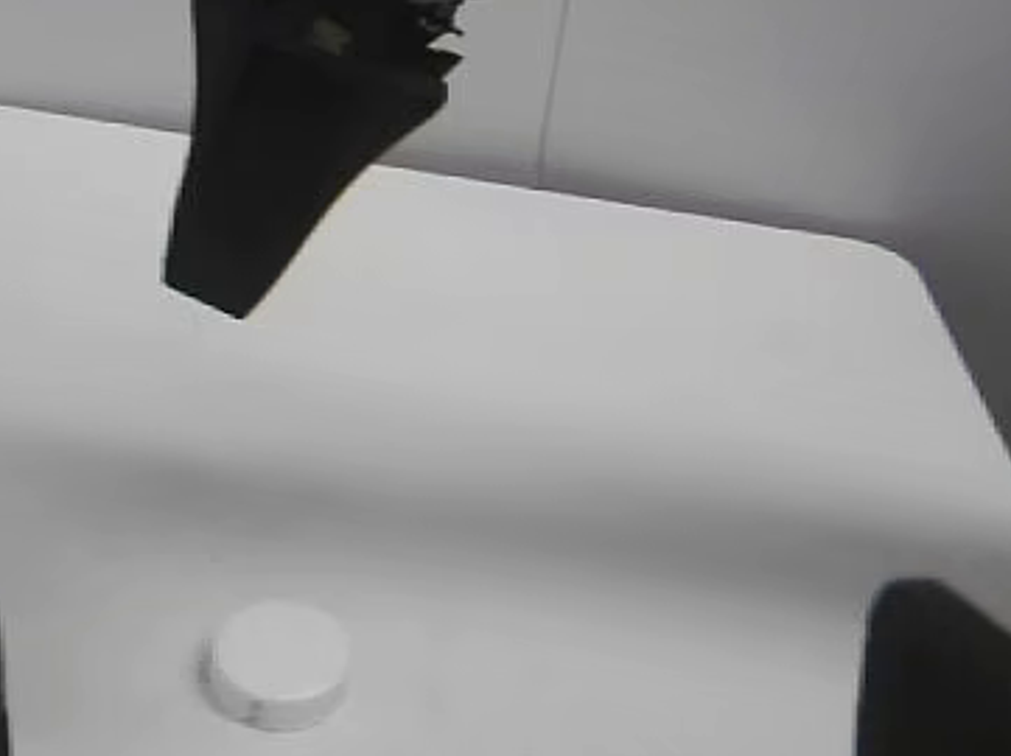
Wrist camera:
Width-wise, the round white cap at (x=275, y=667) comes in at 0.039 m.
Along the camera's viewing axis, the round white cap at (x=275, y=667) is 0.374 m out.
